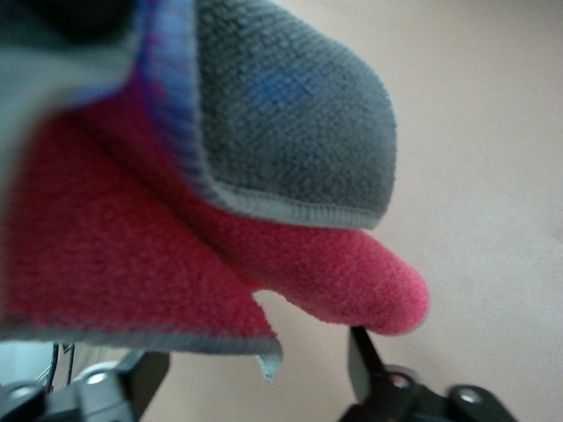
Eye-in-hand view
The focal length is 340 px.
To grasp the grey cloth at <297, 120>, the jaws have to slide right.
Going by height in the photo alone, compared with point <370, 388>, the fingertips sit higher.
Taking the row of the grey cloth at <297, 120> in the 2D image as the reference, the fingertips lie below it.
